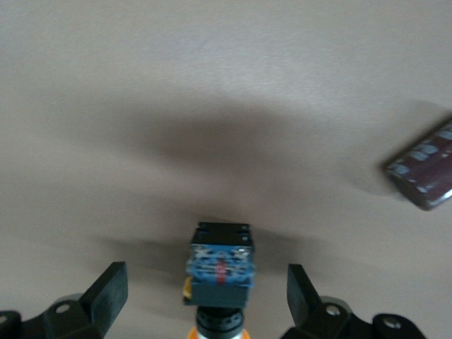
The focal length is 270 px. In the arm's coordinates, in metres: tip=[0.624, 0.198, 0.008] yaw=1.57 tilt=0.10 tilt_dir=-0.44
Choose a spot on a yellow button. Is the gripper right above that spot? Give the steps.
Yellow button: at (188, 288)
Going straight down, the gripper lands at: (209, 270)
Offset right in the picture ≈ -0.012 m
Offset up in the picture ≈ -0.007 m
Picture right, in the arm's axes = (cos(yaw), sin(yaw)) = (cos(1.57), sin(1.57)) = (0.001, 1.000)
Picture up, in the arm's axes = (-sin(yaw), cos(yaw)) = (-1.000, 0.001)
Move = offset right · picture right + offset up · picture up = -0.012 · (0.001, 1.000) + (-0.007) · (-1.000, 0.001) = (0.007, -0.012) m
New position = tip + move = (0.624, 0.198) + (0.007, -0.012) = (0.631, 0.186) m
Length of the move = √(0.007² + (-0.012)²) = 0.014 m
Lined up (within 0.02 m)? 0.014 < 0.02, so yes
